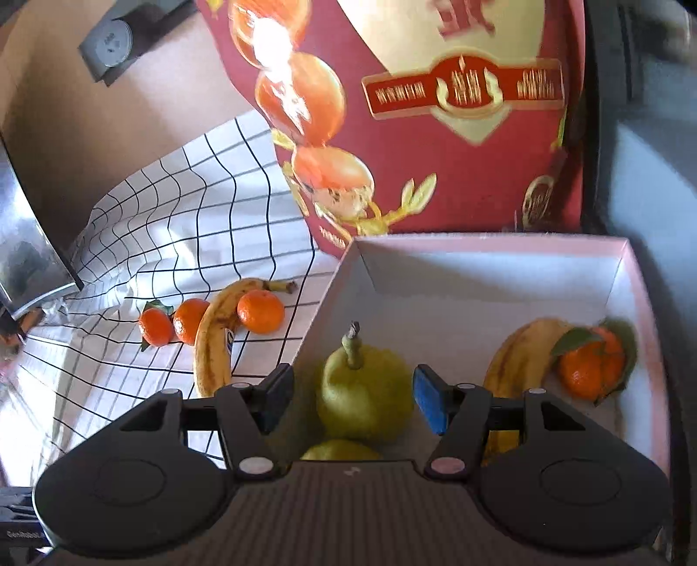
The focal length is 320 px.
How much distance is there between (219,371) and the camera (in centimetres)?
24.8

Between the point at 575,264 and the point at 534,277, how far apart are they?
30 millimetres

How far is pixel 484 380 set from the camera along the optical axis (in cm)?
17.6

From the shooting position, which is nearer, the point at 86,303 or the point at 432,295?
the point at 432,295

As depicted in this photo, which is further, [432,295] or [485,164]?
[432,295]

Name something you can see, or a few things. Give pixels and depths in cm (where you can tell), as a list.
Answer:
- banana (519, 362): 16.2 cm
- green pear (364, 392): 15.1 cm
- red printed carton (458, 144): 17.0 cm
- pink box (645, 331)
- leafy mandarin (590, 368): 14.2 cm

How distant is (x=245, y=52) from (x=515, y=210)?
219 millimetres

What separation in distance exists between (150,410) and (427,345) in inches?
7.40

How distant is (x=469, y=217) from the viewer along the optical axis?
0.203 m

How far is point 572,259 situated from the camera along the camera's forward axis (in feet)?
0.561

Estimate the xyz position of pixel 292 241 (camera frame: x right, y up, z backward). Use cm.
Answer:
(-6.6, 5.8, -35.0)

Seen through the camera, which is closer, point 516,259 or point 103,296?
point 516,259

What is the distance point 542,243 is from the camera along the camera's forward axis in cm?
17.6

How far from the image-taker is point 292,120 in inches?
8.18

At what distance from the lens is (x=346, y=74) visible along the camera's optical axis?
6.37 inches

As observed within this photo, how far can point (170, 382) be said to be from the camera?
0.297 m

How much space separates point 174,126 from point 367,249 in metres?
0.299

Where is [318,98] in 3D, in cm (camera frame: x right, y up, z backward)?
(-2.2, 12.6, -18.2)
